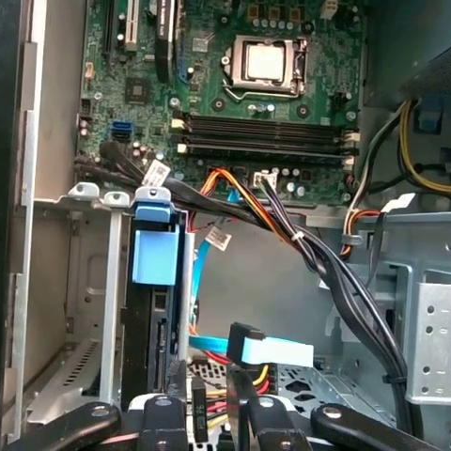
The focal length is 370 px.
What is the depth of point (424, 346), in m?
0.183
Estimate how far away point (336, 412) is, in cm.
10.6
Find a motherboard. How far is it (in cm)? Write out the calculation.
Position in the image: (242, 86)
Edges: (82, 92), (358, 103)
Span in pixels = sqrt((358 - 82)^2 + (103 - 92)^2) = 276 px
Physical span ≈ 24.3 cm
Depth = focal length * physical span / span in pixels = 370 * 24.3 / 276 = 32.6 cm
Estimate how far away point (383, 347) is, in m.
0.218
